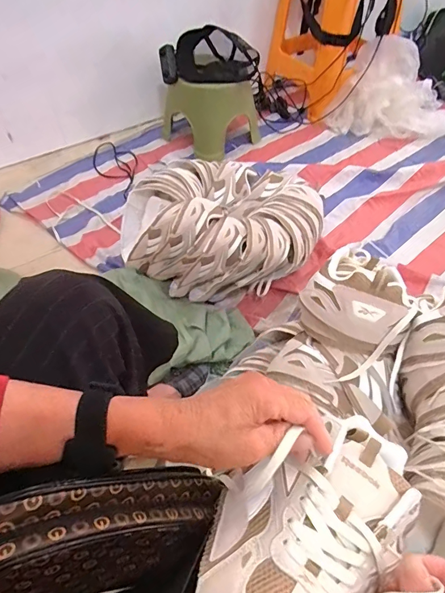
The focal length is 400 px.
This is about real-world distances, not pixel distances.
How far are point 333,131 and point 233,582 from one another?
60.22 inches

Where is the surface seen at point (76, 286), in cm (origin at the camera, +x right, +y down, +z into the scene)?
(-14.9, -1.0, 40.5)

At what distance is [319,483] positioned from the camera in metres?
0.310

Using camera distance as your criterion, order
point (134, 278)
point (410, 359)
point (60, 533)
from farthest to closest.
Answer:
point (134, 278) → point (410, 359) → point (60, 533)

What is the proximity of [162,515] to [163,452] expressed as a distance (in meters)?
0.057

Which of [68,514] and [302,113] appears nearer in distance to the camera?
[68,514]

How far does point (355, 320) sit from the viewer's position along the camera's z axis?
488 mm

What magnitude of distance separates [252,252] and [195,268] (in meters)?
0.135

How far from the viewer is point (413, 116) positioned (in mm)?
1422

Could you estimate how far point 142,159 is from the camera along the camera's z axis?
1450 mm

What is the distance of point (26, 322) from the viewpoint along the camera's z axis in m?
0.373

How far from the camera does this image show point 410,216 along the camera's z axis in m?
1.184

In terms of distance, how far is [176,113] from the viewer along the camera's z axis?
60.89 inches

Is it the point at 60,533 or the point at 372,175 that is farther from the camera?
the point at 372,175

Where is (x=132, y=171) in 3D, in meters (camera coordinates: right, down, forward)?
(-0.330, -0.459, 1.453)

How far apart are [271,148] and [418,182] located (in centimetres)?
52.9

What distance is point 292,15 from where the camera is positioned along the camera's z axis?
1.591 meters

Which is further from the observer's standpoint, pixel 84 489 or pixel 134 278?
pixel 134 278

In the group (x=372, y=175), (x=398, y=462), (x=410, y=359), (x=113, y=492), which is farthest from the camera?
(x=372, y=175)

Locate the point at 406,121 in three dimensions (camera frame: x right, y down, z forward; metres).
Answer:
(0.661, -0.632, 1.424)

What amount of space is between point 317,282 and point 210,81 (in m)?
1.083

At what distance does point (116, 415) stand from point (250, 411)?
0.095m

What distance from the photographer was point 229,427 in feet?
0.899
